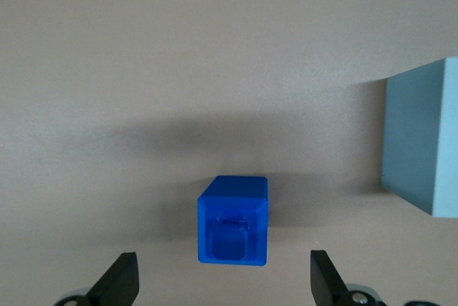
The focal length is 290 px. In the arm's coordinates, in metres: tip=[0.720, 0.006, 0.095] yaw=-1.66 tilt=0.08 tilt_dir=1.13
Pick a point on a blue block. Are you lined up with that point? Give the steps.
Blue block: pixel (432, 167)
Going straight down, the gripper lands at: (233, 229)
Gap right in the image ≈ 0.118 m
Gap up in the image ≈ 0.039 m
Image right, in the arm's axes = (cos(yaw), sin(yaw)) = (cos(-1.66), sin(-1.66)) = (-0.089, -0.996)
Image up, in the arm's axes = (-sin(yaw), cos(yaw)) = (0.996, -0.089)
Move = gap right × image right + gap up × image up = 0.118 × (-0.089, -0.996) + 0.039 × (0.996, -0.089) = (0.028, -0.121) m
New position = tip + move = (0.720, 0.006) + (0.028, -0.121) = (0.748, -0.115) m
Distance to move = √(0.028² + (-0.121)²) = 0.124 m
Lined up (within 0.02 m)? 0.124 ≥ 0.02, so no
